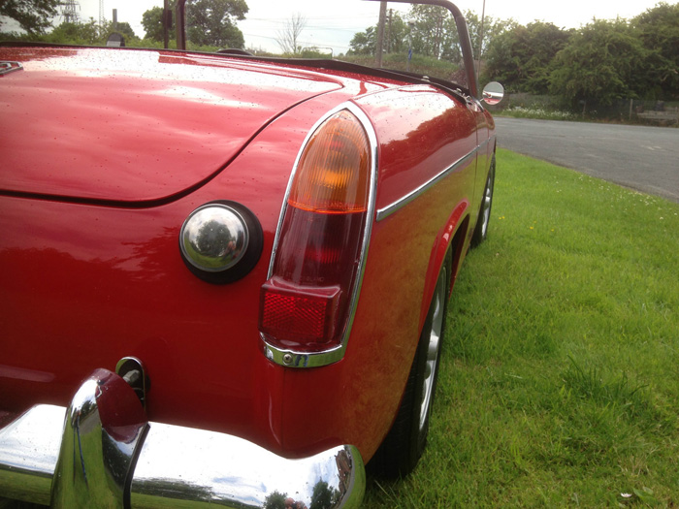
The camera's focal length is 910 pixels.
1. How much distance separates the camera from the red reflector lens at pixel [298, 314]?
~98.4 cm
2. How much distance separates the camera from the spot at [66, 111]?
~110.2 cm
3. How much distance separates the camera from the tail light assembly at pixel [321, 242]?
~99.9 cm
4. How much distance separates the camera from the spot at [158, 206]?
~102.6 cm
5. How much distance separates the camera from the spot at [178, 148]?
~106.3 cm
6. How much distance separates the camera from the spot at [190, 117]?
~110.5 cm
